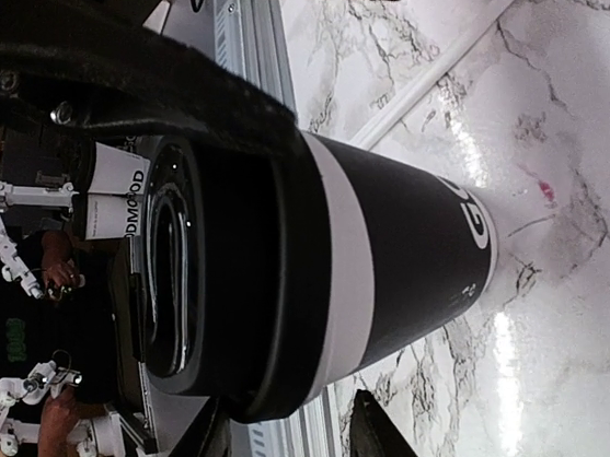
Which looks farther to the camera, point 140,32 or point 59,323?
point 59,323

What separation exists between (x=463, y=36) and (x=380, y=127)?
6.8cm

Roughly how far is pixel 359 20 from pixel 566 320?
203 millimetres

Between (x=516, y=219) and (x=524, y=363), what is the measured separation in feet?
0.20

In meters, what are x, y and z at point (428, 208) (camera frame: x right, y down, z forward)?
(0.035, -0.006, 0.104)

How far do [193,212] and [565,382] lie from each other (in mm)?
147

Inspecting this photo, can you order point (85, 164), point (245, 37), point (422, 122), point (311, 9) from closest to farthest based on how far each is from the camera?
1. point (422, 122)
2. point (311, 9)
3. point (245, 37)
4. point (85, 164)

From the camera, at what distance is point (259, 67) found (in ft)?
1.03

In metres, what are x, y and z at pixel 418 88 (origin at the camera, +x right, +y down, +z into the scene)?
(0.059, -0.072, 0.179)

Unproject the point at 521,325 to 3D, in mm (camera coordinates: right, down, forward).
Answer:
(90, 40, 135)

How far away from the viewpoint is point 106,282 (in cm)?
95.7

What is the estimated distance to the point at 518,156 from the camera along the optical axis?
139 millimetres

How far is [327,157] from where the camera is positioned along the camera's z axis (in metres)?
0.08

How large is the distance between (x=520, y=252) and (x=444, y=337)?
0.05 metres

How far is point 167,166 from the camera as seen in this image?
0.08m

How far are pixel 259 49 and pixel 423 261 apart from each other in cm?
28.6

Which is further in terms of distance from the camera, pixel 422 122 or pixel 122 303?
pixel 122 303

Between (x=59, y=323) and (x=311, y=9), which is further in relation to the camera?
(x=59, y=323)

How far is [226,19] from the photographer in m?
0.38

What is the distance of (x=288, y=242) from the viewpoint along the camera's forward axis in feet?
0.21

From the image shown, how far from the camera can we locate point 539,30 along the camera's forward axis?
0.13m

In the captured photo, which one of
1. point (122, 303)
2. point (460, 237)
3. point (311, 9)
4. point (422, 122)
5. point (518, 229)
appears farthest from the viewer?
point (122, 303)

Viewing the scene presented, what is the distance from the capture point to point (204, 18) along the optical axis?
436 millimetres
